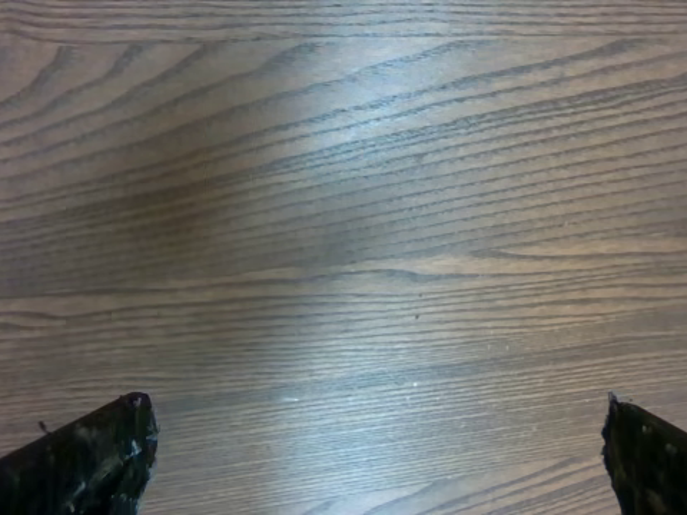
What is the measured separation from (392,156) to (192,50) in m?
0.115

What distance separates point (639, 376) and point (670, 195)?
0.132m

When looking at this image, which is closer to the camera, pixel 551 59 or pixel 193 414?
pixel 551 59

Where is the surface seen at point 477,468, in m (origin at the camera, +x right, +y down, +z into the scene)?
(0.095, 0.150, 0.321)

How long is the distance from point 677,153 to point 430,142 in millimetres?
164

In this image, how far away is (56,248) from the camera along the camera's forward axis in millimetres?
257

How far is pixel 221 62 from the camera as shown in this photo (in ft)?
0.791

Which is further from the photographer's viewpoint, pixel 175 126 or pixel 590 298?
pixel 590 298

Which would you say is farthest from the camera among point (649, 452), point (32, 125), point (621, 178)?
point (621, 178)

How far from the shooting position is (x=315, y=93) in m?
0.249

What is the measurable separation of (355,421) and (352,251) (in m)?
0.114

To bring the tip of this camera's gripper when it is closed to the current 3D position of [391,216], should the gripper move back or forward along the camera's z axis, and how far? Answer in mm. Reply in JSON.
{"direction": "forward", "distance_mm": 174}

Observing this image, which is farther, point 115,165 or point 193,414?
point 193,414

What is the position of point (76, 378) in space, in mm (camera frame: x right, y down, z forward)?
(-150, 68, 277)

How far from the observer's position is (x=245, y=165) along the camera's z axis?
0.255 m

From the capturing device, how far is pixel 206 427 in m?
0.292

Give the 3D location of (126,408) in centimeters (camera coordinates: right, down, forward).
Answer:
(-4.0, 2.8, 8.9)

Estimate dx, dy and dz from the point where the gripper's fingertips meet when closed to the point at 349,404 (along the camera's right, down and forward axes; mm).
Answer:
(-4, 60, 203)

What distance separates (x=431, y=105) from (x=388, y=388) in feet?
0.575

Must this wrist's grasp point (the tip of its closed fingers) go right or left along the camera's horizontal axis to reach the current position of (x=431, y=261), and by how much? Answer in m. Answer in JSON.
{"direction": "right", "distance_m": 0.045}

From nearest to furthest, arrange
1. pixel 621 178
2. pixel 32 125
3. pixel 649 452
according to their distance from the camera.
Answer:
pixel 649 452
pixel 32 125
pixel 621 178

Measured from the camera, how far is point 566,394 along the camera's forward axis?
31.3 cm

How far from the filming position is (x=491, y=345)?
0.297 m

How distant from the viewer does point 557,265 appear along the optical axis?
0.941ft

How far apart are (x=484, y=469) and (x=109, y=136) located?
314 millimetres

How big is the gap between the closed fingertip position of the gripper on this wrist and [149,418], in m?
0.048

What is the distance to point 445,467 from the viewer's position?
0.318 meters
